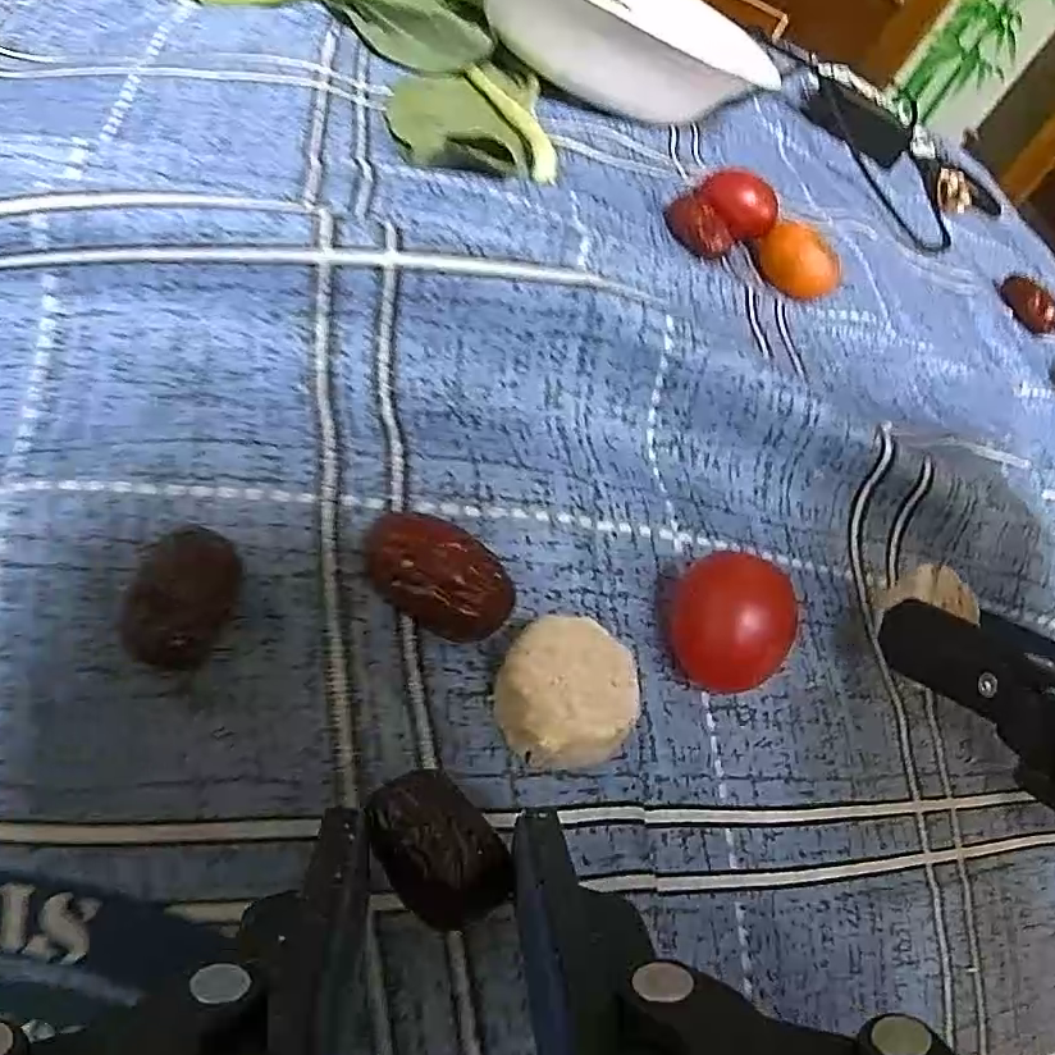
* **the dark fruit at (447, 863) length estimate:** 2.5 cm
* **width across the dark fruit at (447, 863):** 1.8 cm
